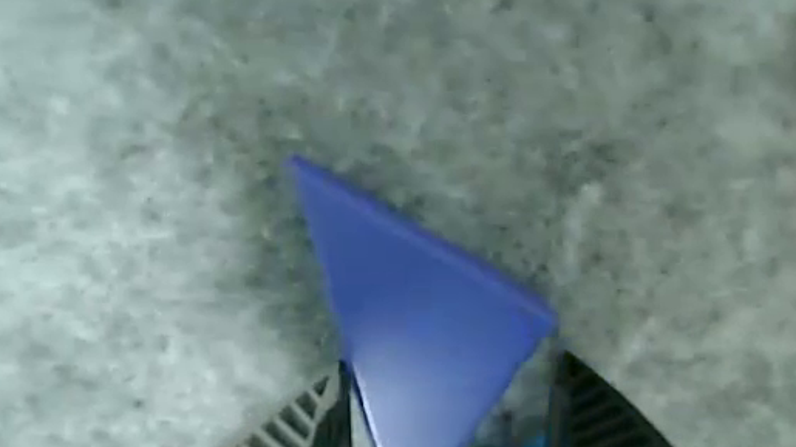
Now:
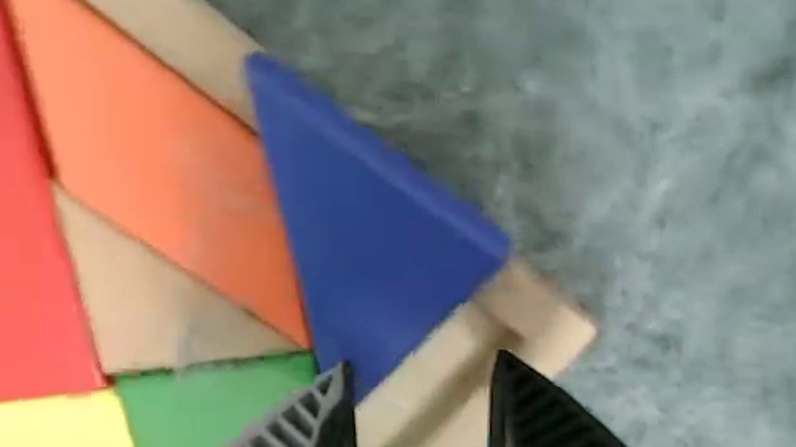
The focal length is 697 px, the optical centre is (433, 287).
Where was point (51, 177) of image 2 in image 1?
out of view
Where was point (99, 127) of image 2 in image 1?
out of view
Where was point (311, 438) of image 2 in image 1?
on the gripper
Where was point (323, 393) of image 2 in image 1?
on the gripper
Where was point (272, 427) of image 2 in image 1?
on the gripper
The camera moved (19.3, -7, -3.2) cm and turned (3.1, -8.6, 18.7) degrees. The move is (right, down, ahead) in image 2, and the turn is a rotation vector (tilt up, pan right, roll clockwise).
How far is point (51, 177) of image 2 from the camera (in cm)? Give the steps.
Same point in image 1: out of view, so can't triangulate
Estimated depth ≈ 11.0 cm
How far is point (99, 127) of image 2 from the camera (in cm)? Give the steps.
Same point in image 1: out of view, so can't triangulate
Estimated depth ≈ 10.8 cm
